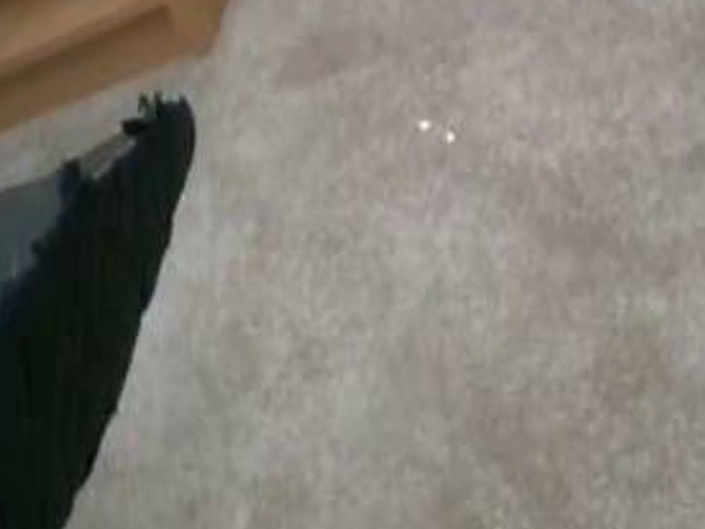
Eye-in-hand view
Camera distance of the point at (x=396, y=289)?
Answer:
57.3 cm
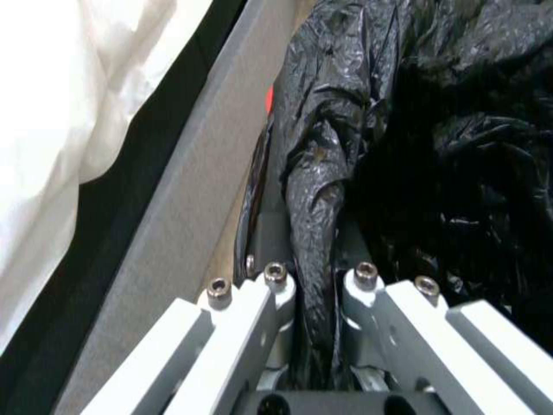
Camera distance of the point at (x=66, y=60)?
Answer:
24.0 cm
